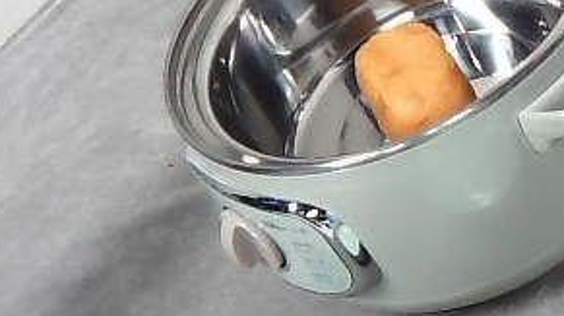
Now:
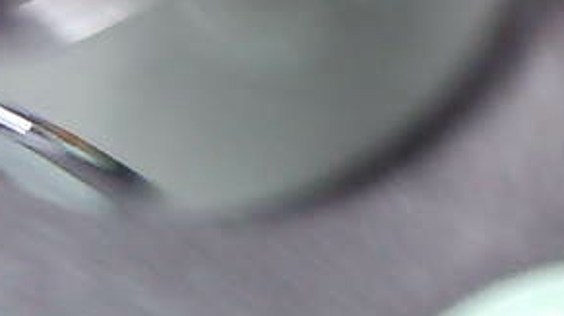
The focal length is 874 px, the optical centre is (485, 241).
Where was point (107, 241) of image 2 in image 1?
out of view
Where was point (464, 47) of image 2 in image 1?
out of view
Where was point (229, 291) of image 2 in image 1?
out of view
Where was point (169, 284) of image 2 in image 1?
out of view
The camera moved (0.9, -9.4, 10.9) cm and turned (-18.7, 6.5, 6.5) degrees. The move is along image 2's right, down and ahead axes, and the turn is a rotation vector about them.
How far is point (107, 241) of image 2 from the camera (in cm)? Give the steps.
Match in image 1: out of view, so can't triangulate
Depth ≈ 36.4 cm
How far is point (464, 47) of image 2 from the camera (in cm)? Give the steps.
Match in image 1: out of view, so can't triangulate
Depth ≈ 29.5 cm
